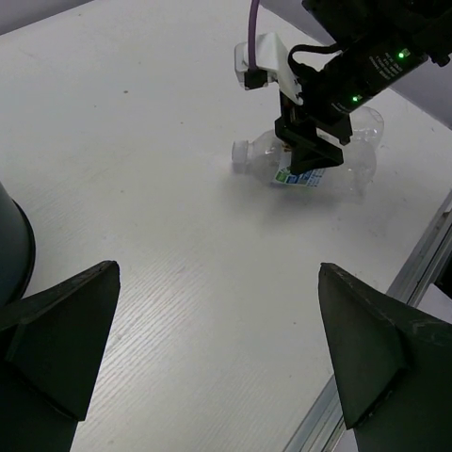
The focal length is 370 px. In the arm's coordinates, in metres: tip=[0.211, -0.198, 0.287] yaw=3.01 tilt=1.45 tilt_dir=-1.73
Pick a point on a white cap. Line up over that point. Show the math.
White cap: at (240, 146)
Spot straight below the gripper: (174, 385)
Gap right in the picture ≈ 0.061 m
Gap up in the picture ≈ 0.298 m
Picture right, in the arm's axes = (cos(yaw), sin(yaw)) = (cos(3.01), sin(3.01)) = (-0.991, 0.131)
Picture up, in the arm's axes = (-sin(yaw), cos(yaw)) = (-0.131, -0.991)
Move = gap right × picture right + gap up × picture up = 0.061 × (-0.991, 0.131) + 0.298 × (-0.131, -0.991) = (-0.099, -0.287) m
New position = tip + move = (0.211, -0.198) + (-0.099, -0.287) = (0.112, -0.485) m
Distance to move = √((-0.099)² + (-0.287)²) = 0.304 m
Lined up already (within 0.02 m)? 0.304 ≥ 0.02, so no
